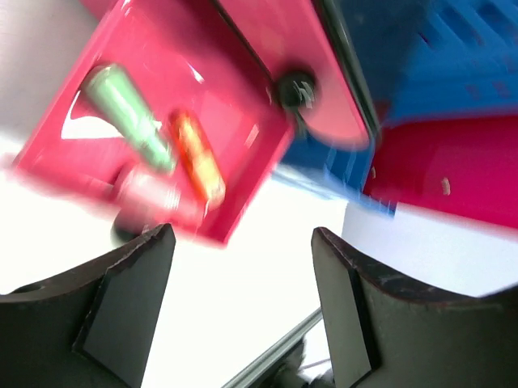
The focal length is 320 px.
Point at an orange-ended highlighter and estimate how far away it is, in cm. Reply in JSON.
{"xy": [186, 131], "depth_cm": 23.3}
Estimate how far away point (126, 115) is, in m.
0.193
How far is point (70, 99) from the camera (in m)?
0.169
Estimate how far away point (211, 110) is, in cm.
24.9
